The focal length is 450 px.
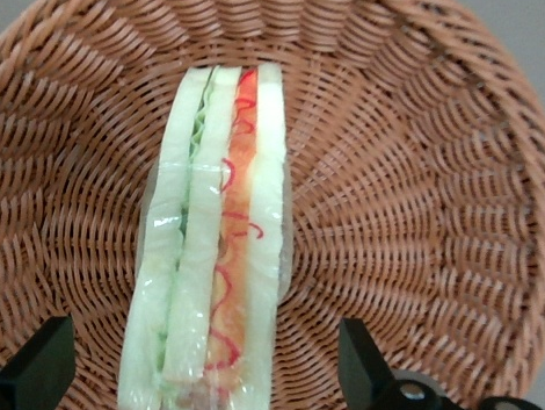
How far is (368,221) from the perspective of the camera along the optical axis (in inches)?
9.66

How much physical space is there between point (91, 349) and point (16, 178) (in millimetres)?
106

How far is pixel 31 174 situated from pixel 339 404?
8.41 inches

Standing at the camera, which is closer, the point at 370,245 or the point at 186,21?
the point at 186,21

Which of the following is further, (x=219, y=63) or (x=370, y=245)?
(x=370, y=245)

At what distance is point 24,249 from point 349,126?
0.18 meters

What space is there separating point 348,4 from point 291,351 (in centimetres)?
18.6

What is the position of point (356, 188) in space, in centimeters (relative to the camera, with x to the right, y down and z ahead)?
(4.4, -0.9, 24.0)

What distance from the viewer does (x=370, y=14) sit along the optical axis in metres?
0.19

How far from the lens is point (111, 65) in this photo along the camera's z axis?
0.692 ft

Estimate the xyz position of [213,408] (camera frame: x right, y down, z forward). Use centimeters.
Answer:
(-1.8, 6.0, 13.6)

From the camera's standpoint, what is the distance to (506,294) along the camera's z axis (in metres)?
0.23

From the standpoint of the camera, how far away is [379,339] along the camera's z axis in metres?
0.27

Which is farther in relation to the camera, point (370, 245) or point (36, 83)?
point (370, 245)

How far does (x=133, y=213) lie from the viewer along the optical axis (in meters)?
0.23

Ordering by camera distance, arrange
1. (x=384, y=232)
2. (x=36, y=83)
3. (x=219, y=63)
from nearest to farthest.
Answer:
(x=36, y=83) → (x=219, y=63) → (x=384, y=232)

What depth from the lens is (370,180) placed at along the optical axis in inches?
9.45

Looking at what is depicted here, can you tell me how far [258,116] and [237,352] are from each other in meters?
0.09

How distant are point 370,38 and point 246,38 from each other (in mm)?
61

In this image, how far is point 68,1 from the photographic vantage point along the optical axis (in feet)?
0.56

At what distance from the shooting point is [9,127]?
19.5cm

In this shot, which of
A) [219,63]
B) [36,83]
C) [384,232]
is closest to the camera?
[36,83]

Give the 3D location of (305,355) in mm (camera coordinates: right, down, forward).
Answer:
(18, 86, 264)
